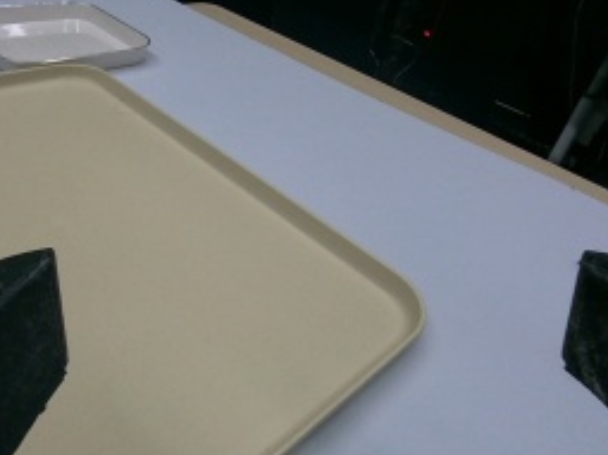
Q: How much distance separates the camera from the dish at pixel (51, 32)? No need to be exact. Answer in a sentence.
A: It's about 0.53 m away.
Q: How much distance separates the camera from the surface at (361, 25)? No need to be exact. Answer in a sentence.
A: It's about 2.24 m away.
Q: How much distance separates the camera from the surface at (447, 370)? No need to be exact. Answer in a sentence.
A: It's about 0.27 m away.
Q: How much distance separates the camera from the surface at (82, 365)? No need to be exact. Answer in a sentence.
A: It's about 0.22 m away.
